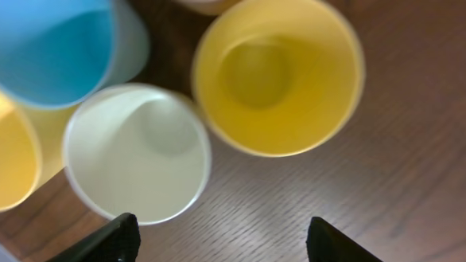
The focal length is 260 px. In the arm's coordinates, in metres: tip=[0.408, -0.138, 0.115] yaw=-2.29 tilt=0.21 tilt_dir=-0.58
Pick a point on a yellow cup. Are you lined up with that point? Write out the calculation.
Yellow cup: at (279, 76)
Spot straight below the gripper: (224, 151)
Offset right in the picture ≈ 0.041 m
Offset up in the picture ≈ 0.061 m
Picture right, in the arm's axes = (cos(yaw), sin(yaw)) = (cos(-2.29), sin(-2.29)) = (-0.659, -0.752)
Picture up, in the arm's axes = (-sin(yaw), cos(yaw)) = (0.752, -0.659)
Move = offset right * picture right + offset up * picture up = 0.041 * (-0.659, -0.752) + 0.061 * (0.752, -0.659) = (0.019, -0.071) m
Goal = tip + move = (0.408, -0.138) + (0.019, -0.071) = (0.427, -0.209) m
Distance to move = sqrt(0.019^2 + (-0.071)^2) = 0.073 m
Lined up (within 0.02 m)? 0.073 >= 0.02, so no
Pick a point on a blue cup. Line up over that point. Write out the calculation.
Blue cup: at (55, 48)
Spot straight below the gripper: (224, 151)
Offset right in the picture ≈ -0.108 m
Offset up in the picture ≈ 0.077 m
Picture right, in the arm's axes = (cos(yaw), sin(yaw)) = (cos(-2.29), sin(-2.29)) = (-0.659, -0.752)
Picture up, in the arm's axes = (-sin(yaw), cos(yaw)) = (0.752, -0.659)
Move = offset right * picture right + offset up * picture up = -0.108 * (-0.659, -0.752) + 0.077 * (0.752, -0.659) = (0.129, 0.030) m
Goal = tip + move = (0.408, -0.138) + (0.129, 0.030) = (0.537, -0.108) m
Distance to move = sqrt(0.129^2 + 0.030^2) = 0.132 m
Lined up before the move (within 0.02 m)? 0.132 >= 0.02, so no
